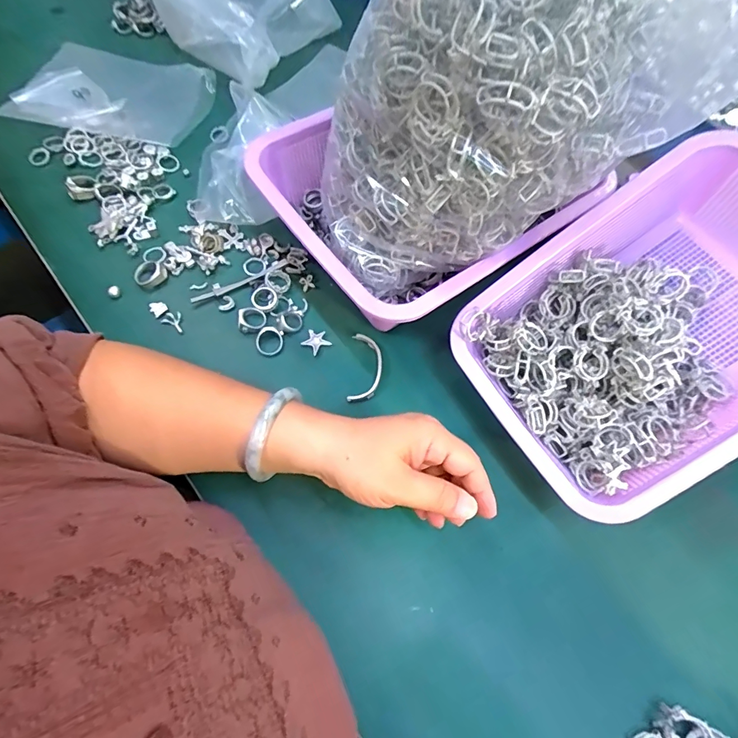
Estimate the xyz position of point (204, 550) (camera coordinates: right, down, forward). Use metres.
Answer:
(-0.090, 0.100, 0.239)

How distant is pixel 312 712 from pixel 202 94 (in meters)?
0.599

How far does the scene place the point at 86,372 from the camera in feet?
0.939

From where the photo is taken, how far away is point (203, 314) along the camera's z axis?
0.396m

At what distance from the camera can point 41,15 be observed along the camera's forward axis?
0.498 meters

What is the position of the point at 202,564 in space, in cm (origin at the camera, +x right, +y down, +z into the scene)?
(-8.8, 10.3, 23.1)

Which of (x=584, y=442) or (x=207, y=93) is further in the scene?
(x=207, y=93)

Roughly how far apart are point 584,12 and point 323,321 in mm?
278

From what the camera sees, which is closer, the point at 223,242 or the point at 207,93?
the point at 223,242

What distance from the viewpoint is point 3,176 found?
433 mm

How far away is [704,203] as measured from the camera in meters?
0.369

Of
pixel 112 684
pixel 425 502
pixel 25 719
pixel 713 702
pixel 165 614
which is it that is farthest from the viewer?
pixel 713 702

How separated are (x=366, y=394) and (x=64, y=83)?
18.73 inches

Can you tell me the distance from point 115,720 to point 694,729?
14.16 inches

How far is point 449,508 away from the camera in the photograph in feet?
0.885

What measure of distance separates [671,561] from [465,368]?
0.223m

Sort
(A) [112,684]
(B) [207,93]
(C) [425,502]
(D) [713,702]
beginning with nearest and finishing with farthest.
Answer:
(A) [112,684], (C) [425,502], (D) [713,702], (B) [207,93]

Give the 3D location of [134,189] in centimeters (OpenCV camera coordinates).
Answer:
(-23.4, -17.9, 43.5)

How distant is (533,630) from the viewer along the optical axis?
0.319 metres

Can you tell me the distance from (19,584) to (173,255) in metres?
0.311

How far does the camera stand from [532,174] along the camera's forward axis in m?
0.274

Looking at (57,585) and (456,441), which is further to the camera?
(456,441)

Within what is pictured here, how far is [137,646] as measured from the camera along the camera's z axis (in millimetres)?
182
